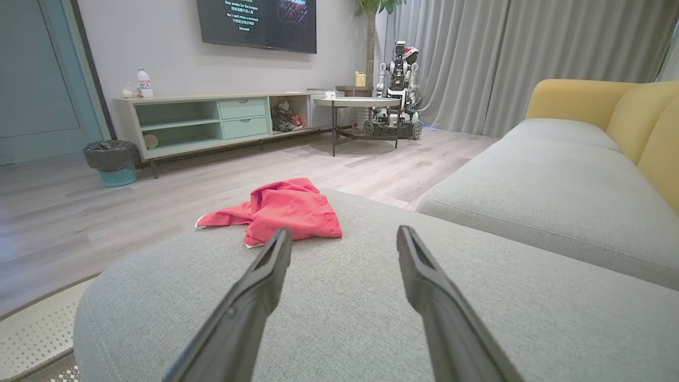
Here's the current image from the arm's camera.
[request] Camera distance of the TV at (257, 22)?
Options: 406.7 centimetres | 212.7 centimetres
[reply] 212.7 centimetres
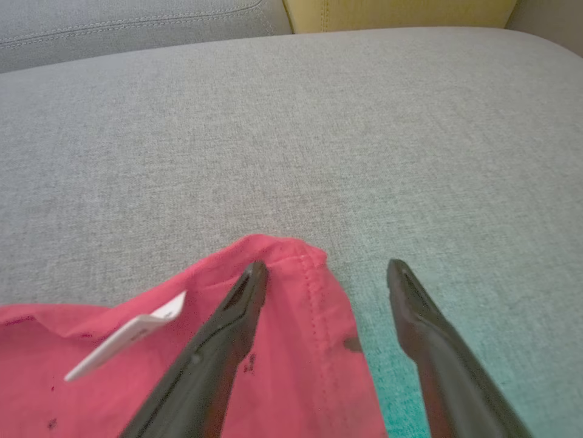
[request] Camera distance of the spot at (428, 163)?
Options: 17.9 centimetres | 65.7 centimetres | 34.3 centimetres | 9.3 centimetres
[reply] 17.9 centimetres
